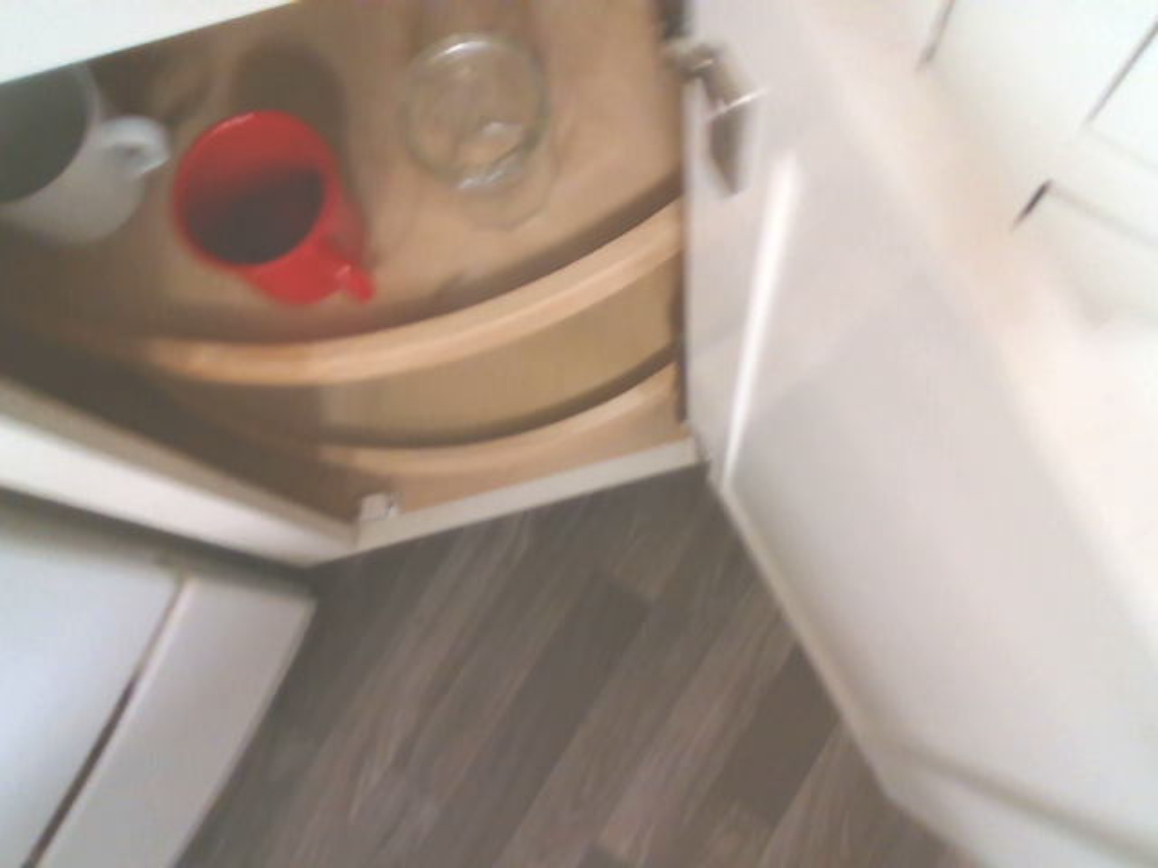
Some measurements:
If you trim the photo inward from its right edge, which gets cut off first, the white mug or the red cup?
the red cup
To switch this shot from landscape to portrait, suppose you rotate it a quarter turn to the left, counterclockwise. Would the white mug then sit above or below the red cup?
below
